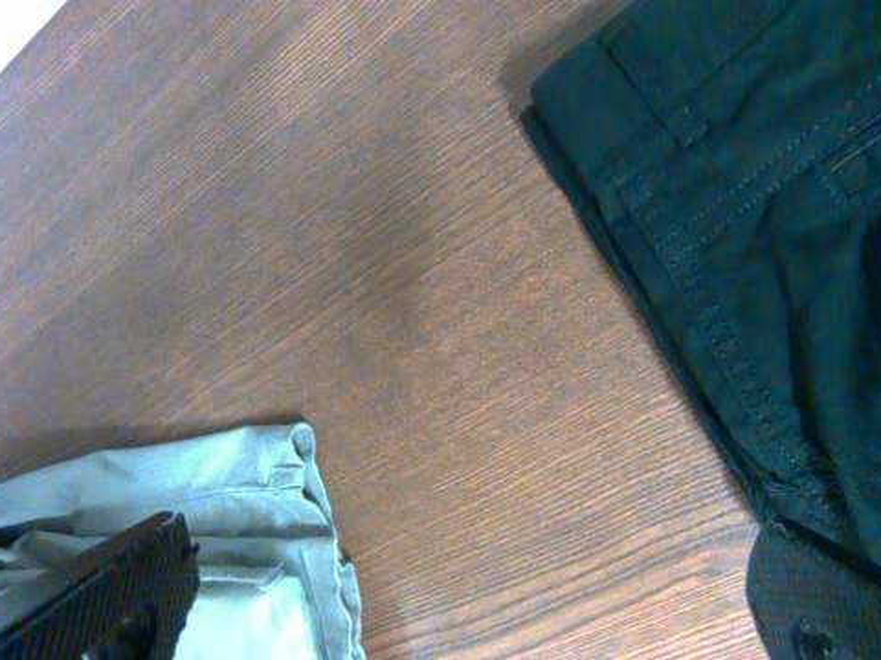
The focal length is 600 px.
Prompt: What's the planar correction from the current tool axis to the black garment located at column 845, row 241?
Response: Right by 12.9 cm; up by 1.3 cm.

Prompt: Measure the sideways offset of the shorts located at column 167, row 495 from the jaws.
Response: Left by 16.8 cm.

Prompt: how much further forward from fingertips to the black garment located at column 845, row 241
Response: 12.9 cm.

Prompt: Camera-to-shorts located at column 167, row 495 range?
Response: 32.5 cm.

